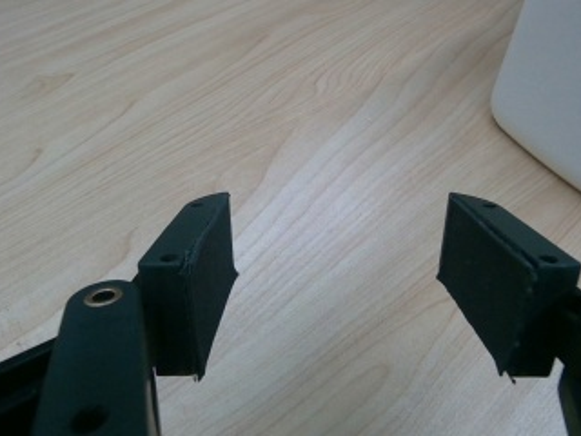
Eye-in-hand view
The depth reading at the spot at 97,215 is 8.5in.
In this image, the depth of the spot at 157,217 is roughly 8.3in.
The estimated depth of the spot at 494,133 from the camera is 9.0in.
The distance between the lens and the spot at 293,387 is 6.2in.
